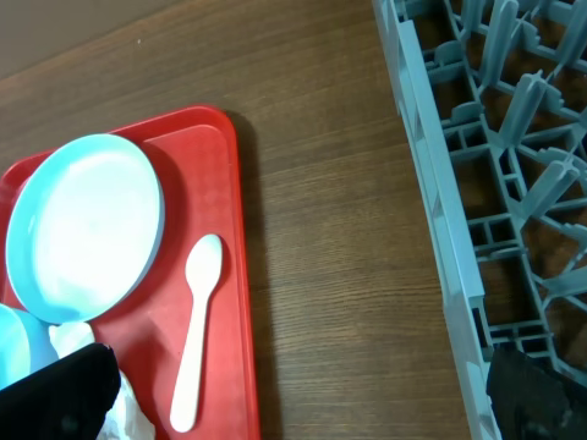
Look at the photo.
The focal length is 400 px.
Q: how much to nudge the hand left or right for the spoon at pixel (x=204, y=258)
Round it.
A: 8 cm left, roughly.
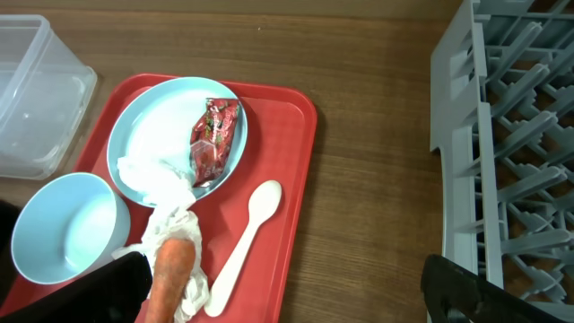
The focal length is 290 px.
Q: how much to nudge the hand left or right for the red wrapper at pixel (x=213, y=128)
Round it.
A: 9 cm left, roughly.
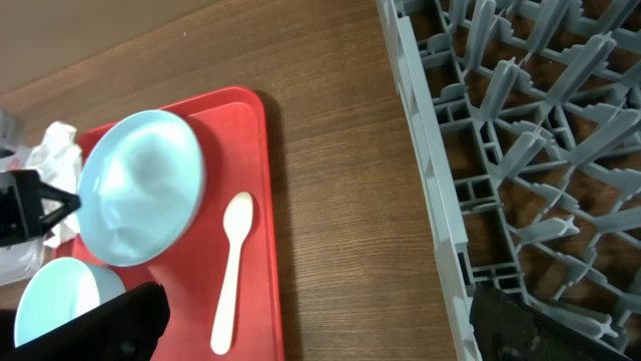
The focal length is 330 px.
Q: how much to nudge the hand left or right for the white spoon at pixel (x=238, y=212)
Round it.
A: 8 cm left, roughly.
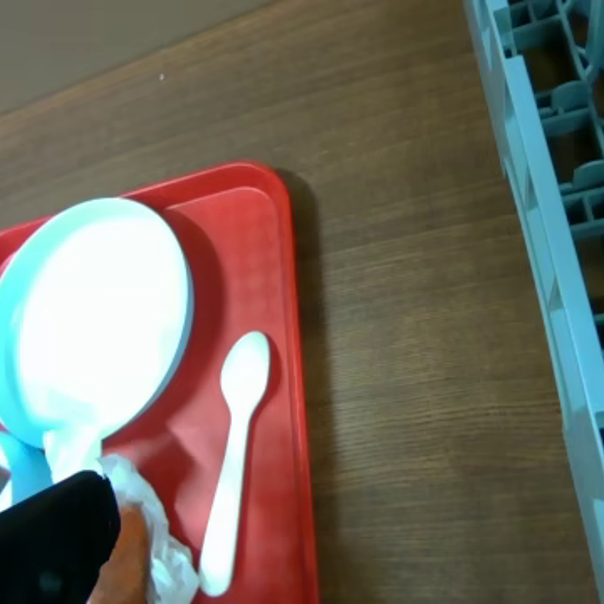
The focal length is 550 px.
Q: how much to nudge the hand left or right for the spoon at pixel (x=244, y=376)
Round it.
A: 8 cm left, roughly.
